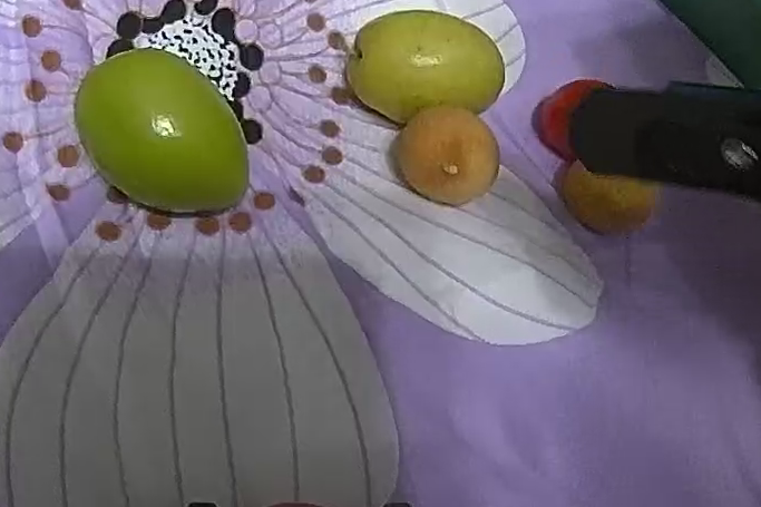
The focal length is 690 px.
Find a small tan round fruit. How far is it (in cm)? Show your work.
Position in the image: (447, 154)
Endpoints: (394, 155), (498, 155)
Apparent span = 498 - 394 = 104 px
Real span ≈ 2.7 cm
Depth = focal length · real span / apparent span = 690 · 2.7 / 104 = 17.9 cm
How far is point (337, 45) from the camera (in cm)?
19.2
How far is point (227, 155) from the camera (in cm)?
14.9
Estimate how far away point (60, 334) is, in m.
0.13
